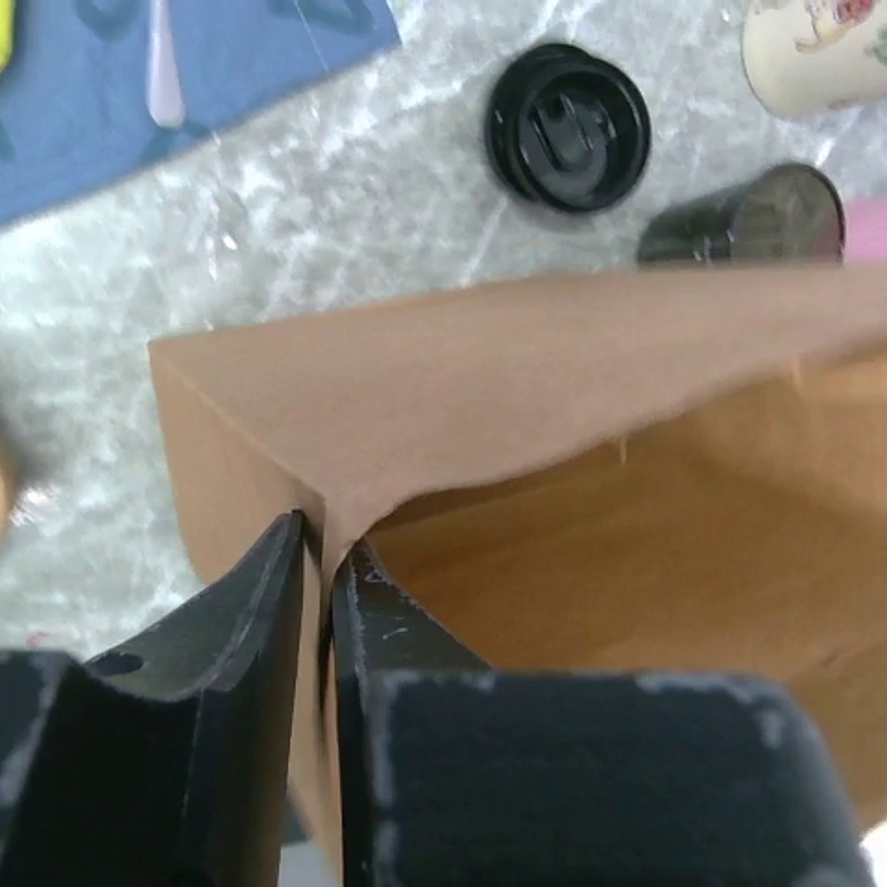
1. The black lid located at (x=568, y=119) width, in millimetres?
Approximately 100 mm
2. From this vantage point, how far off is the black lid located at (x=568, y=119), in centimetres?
Approximately 42.5 cm
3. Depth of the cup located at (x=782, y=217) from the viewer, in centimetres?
Approximately 41.2 cm
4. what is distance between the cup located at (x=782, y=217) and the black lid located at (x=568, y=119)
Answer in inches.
Approximately 5.3 in
